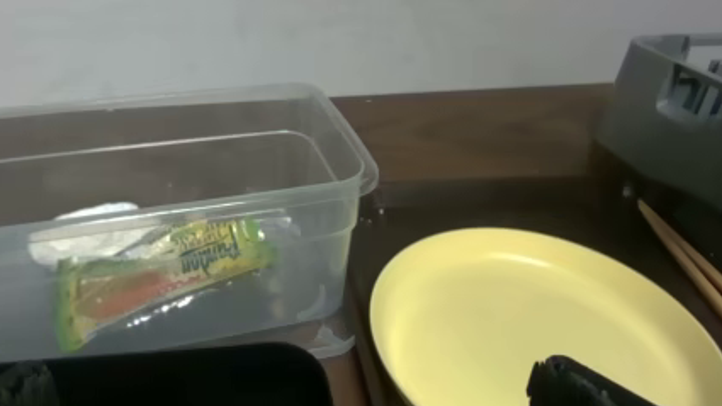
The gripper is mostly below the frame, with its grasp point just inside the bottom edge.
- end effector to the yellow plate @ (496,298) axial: 0.212 m
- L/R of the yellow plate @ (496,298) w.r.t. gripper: right
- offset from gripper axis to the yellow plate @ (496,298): right: 0.130 m and down: 0.139 m
